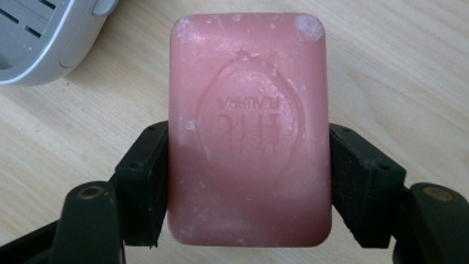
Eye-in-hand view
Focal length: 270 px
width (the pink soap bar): 4.9 cm
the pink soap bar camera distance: 8.4 cm
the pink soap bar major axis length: 7.3 cm
